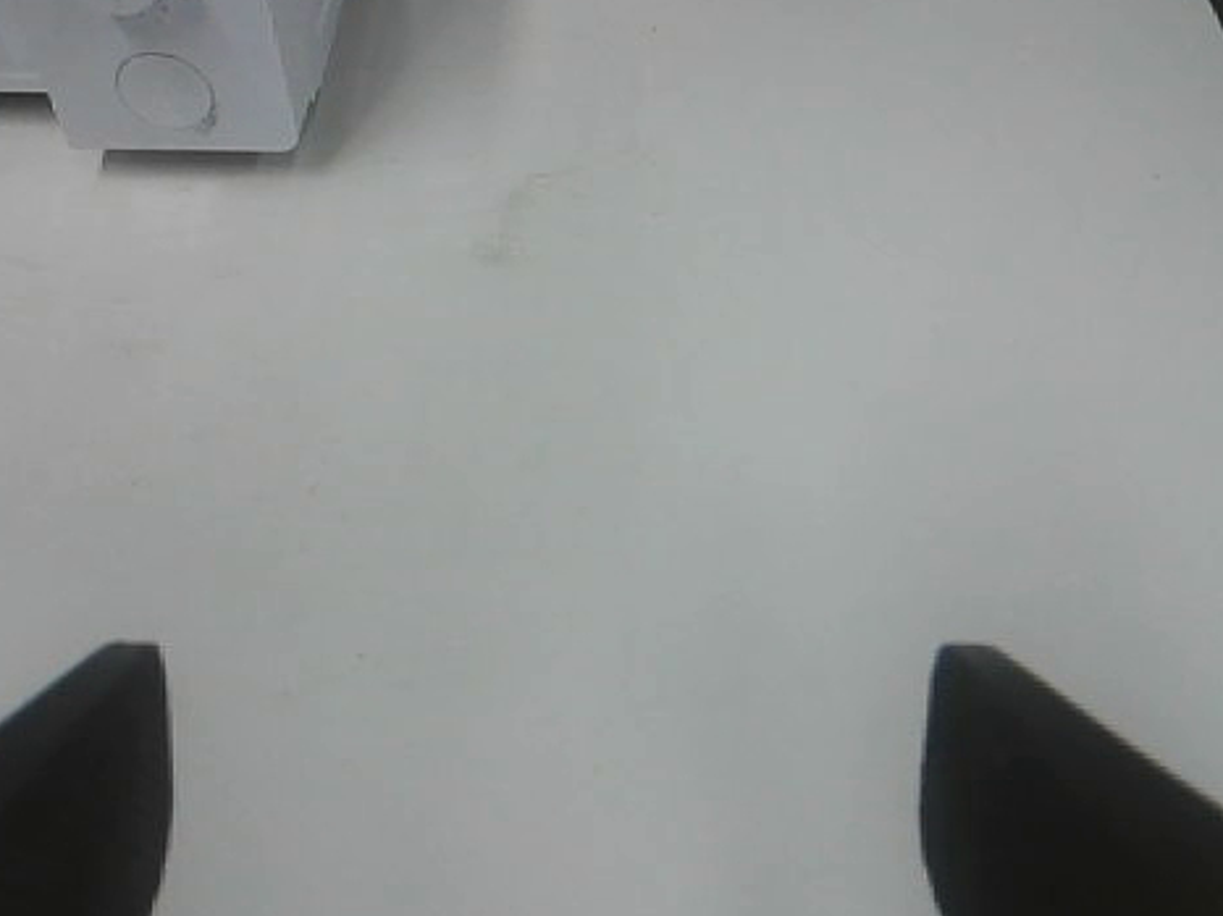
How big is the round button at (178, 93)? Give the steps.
True size ≈ 3.7 cm
Endpoints: (116, 81), (214, 101)
Size in pixels = sqrt((214 - 116)^2 + (101 - 81)^2) = 100 px
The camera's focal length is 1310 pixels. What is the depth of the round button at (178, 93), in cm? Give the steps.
Depth = focal length * true size / size in pixels = 1310 * 3.7 / 100 = 48.5 cm
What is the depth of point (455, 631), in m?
0.399
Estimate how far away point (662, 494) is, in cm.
43.0
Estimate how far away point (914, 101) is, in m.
0.564
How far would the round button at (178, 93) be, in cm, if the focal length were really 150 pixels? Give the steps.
Depth = focal length * true size / size in pixels = 150 * 3.7 / 100 = 5.5 cm
